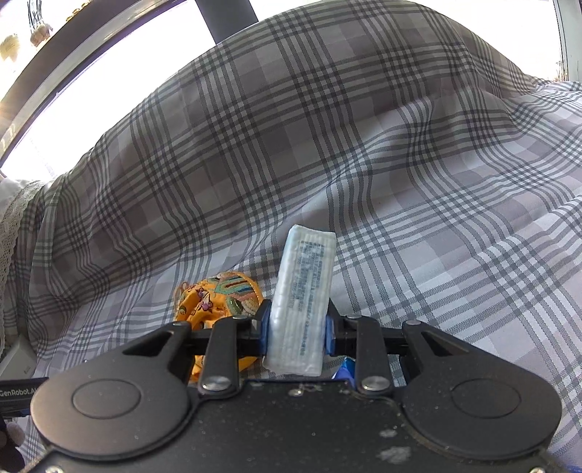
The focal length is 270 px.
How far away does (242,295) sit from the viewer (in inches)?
6.91

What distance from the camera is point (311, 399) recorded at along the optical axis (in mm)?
52

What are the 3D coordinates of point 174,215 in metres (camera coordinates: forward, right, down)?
(0.298, -0.146, -0.028)

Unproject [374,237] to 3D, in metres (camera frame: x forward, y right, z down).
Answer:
(0.230, 0.066, -0.002)

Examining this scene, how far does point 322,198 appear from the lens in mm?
246

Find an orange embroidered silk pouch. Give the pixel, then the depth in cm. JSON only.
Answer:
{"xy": [215, 295], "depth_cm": 17.3}

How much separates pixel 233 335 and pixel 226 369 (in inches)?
0.80

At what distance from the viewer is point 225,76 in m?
0.249

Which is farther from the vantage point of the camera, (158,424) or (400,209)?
(400,209)

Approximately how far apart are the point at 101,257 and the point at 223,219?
8.01 inches

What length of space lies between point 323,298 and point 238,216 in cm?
20.4

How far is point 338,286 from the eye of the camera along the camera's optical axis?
20.4cm

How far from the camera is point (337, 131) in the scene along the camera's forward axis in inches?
10.58

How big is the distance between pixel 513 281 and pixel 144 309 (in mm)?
348

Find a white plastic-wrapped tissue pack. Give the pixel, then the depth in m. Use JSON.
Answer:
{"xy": [304, 295], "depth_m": 0.115}

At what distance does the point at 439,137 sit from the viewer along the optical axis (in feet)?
0.859

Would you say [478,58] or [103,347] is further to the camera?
[478,58]

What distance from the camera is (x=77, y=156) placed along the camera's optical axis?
1.251 feet

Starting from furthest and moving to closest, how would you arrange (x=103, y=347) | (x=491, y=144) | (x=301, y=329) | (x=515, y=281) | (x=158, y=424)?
(x=491, y=144) > (x=103, y=347) > (x=515, y=281) > (x=301, y=329) > (x=158, y=424)
